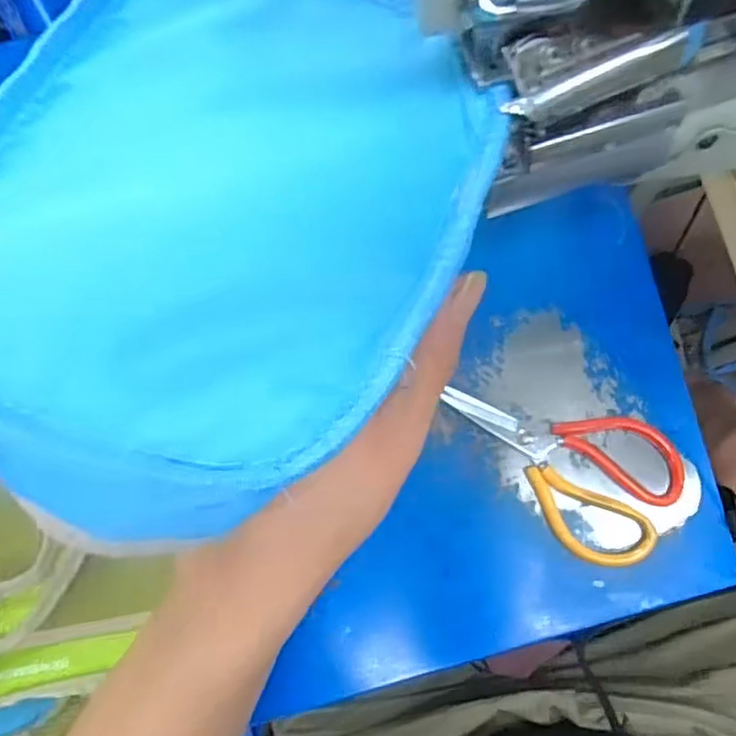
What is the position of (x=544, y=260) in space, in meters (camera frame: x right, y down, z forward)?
(0.142, -0.083, 0.517)

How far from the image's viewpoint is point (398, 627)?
51.5cm

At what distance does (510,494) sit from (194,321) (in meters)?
0.348

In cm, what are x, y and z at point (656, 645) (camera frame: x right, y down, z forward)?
(24.8, 23.6, 51.5)

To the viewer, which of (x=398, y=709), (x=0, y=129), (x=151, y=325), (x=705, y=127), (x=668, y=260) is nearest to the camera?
(x=151, y=325)

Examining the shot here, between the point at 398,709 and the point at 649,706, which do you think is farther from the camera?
the point at 398,709

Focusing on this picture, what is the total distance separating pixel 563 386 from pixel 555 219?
0.132 metres

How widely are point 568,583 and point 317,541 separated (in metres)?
0.316

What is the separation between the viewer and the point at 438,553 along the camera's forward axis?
1.681 ft

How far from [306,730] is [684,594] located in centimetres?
31.1

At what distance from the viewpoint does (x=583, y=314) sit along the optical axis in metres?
0.507

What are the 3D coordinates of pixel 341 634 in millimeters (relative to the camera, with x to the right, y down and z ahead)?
(-17, 211, 513)

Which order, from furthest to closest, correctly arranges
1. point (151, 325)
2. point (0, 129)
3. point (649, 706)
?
point (649, 706) > point (0, 129) > point (151, 325)

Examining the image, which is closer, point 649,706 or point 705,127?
point 705,127

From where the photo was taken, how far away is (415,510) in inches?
20.17

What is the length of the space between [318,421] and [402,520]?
34.8cm

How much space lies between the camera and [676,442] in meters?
0.475

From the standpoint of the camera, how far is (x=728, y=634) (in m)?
0.497

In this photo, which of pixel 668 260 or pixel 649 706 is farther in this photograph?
pixel 668 260

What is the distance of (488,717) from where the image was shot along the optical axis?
45.8 centimetres

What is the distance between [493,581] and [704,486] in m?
0.178

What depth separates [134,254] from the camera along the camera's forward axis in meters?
0.212

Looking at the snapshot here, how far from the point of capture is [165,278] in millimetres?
208
